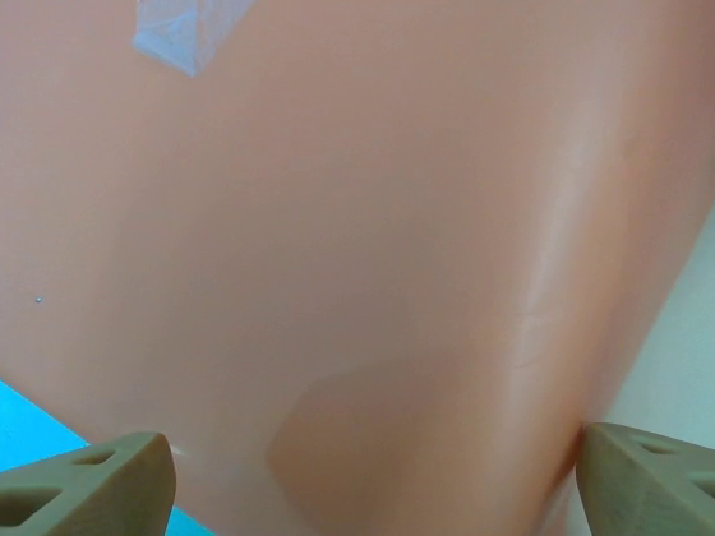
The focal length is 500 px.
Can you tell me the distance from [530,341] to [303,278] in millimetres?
49

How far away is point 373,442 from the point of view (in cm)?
9.3

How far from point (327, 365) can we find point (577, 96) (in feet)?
0.220

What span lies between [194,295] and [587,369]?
8.7 centimetres

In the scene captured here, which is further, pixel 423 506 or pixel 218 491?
pixel 218 491

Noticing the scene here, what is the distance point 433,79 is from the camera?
0.093 meters

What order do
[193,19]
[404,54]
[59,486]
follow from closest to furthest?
[59,486]
[404,54]
[193,19]

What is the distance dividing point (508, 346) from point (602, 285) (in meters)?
0.019

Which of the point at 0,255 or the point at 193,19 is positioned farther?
the point at 0,255

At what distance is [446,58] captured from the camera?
92 mm

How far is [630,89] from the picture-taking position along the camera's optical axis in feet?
0.262

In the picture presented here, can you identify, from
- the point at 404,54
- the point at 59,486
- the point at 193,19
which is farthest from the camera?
the point at 193,19

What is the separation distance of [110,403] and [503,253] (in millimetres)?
107

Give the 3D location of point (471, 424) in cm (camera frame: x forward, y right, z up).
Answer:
(8.6, 2.0, -2.7)

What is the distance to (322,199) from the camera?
0.350 feet

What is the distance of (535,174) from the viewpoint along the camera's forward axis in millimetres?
84

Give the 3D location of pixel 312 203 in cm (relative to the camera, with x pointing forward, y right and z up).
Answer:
(10.8, -1.0, 1.4)

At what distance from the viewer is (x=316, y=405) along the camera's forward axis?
10.2 centimetres

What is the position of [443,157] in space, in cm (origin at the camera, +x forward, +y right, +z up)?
(9.1, 1.6, 2.0)

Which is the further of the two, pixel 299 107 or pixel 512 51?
pixel 299 107

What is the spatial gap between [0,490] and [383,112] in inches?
3.48

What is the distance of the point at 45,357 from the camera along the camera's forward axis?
140mm

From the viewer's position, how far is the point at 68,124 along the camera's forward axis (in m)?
0.142
